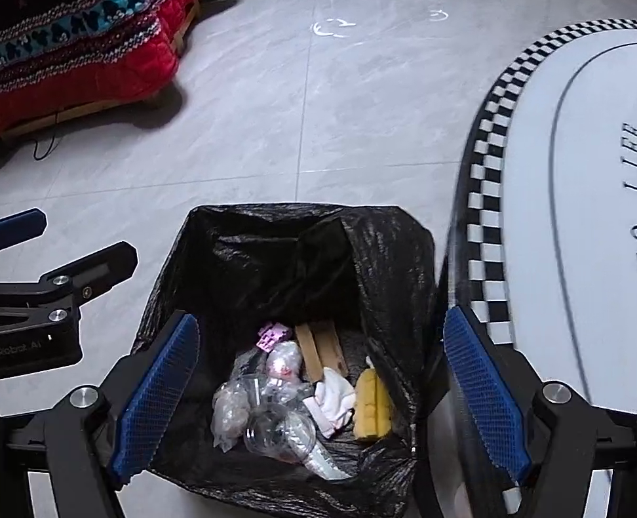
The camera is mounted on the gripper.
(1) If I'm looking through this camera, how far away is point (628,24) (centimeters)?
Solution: about 32.7 centimeters
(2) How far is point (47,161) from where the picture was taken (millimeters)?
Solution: about 996 millimeters
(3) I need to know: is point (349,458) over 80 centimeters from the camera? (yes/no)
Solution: no
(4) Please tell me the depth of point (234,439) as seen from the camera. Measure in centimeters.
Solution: about 49.6 centimeters
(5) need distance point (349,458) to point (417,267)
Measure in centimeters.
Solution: about 30.3 centimeters
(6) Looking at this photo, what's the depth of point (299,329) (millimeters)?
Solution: about 607 millimeters
